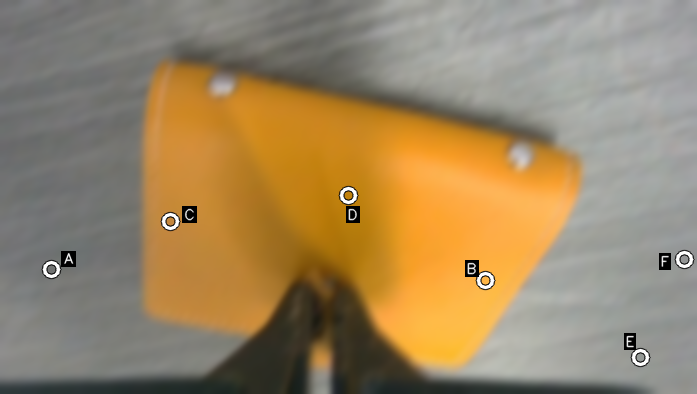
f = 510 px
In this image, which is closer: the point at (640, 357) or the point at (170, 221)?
point at (170, 221)

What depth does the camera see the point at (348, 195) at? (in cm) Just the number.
12.6

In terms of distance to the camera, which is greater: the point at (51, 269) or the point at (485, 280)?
point at (51, 269)

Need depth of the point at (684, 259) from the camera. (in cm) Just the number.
15.9

